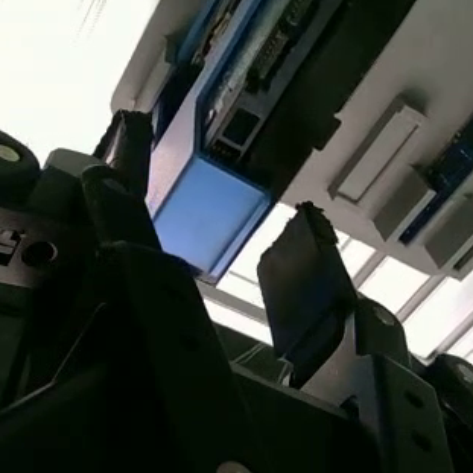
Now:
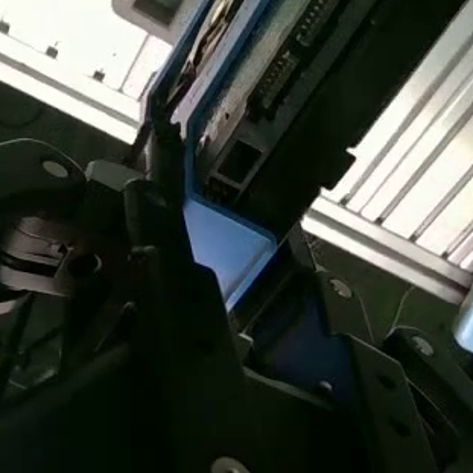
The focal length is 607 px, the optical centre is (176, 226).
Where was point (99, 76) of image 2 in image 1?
hidden
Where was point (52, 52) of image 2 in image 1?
hidden
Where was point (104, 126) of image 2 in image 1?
hidden
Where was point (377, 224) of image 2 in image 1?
out of view
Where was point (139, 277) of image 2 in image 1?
on the gripper
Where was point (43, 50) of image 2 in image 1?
hidden
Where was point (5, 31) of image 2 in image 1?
out of view
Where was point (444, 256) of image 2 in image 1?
out of view
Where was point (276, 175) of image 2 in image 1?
moved
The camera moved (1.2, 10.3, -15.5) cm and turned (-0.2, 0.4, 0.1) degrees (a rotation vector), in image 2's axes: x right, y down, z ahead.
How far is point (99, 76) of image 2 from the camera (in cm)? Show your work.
Same point in image 1: hidden, so can't triangulate
Estimated depth ≈ 48.2 cm
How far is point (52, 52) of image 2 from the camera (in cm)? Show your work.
Same point in image 1: hidden, so can't triangulate
Estimated depth ≈ 47.1 cm
